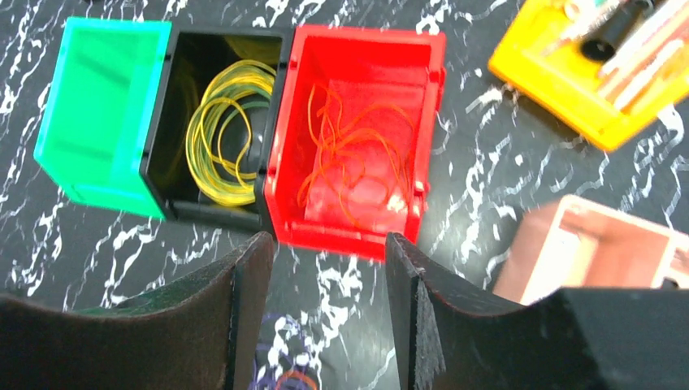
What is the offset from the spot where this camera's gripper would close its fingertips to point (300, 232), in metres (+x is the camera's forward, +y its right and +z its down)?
(0.152, -0.030, 0.012)

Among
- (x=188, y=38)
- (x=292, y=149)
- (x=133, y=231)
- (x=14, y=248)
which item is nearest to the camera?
(x=292, y=149)

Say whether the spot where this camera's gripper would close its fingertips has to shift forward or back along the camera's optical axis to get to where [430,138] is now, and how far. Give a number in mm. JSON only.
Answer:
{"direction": "forward", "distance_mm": 107}

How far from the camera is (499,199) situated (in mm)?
313

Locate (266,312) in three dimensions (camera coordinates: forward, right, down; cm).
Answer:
(34.7, -7.7, 11.2)

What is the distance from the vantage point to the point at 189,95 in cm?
33.8

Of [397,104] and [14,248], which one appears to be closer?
[397,104]

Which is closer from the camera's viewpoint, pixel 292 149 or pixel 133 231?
pixel 292 149

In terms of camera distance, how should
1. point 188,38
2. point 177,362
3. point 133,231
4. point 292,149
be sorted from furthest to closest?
1. point 133,231
2. point 188,38
3. point 292,149
4. point 177,362

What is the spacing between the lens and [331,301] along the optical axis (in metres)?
0.33

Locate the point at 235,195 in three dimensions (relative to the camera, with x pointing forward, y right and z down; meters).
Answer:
(0.344, -0.107, -0.003)

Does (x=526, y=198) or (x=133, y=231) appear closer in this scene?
(x=526, y=198)

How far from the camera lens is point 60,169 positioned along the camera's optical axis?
34.7 cm

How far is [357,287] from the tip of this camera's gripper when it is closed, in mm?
194

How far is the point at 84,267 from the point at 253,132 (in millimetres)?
256

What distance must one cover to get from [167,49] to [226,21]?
113 millimetres

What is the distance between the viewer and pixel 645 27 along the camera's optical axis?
290 mm

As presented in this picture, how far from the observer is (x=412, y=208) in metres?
0.25

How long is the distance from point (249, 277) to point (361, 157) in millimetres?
245

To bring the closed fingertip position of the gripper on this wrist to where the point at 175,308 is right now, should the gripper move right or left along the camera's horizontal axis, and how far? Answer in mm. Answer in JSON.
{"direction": "left", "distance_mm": 25}

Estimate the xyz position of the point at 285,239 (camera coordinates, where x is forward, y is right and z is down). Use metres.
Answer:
(0.310, -0.052, 0.036)

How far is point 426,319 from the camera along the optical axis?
7.6 centimetres

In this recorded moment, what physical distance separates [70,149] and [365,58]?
30.9cm

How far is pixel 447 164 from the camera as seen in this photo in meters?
0.33

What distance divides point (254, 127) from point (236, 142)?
0.03 metres

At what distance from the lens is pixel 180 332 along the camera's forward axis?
64 mm

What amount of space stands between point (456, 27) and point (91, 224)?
454 mm
